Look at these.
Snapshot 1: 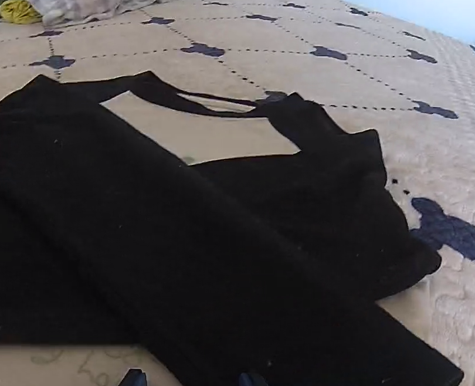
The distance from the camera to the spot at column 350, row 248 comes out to 8.3 in.
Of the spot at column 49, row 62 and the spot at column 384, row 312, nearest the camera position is the spot at column 384, row 312.
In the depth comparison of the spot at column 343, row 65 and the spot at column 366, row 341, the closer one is the spot at column 366, row 341.
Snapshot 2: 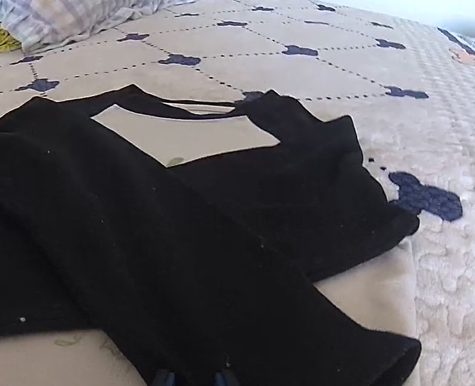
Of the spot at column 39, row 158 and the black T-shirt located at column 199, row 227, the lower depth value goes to the black T-shirt located at column 199, row 227.
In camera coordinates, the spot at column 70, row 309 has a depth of 7.0 in.
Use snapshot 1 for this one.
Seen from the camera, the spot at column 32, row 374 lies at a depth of 5.6 in.
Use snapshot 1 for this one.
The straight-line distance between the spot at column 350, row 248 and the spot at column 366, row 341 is 2.8 in.
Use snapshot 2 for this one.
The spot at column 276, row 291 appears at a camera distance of 6.3 in.
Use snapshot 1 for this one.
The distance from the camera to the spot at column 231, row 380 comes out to 5.3 in.
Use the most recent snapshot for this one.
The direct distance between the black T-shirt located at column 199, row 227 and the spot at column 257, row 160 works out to 4.7 in.
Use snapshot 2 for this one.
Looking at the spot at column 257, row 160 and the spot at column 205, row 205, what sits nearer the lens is the spot at column 205, row 205.
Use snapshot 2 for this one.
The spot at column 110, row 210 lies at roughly 8.4 in from the camera.
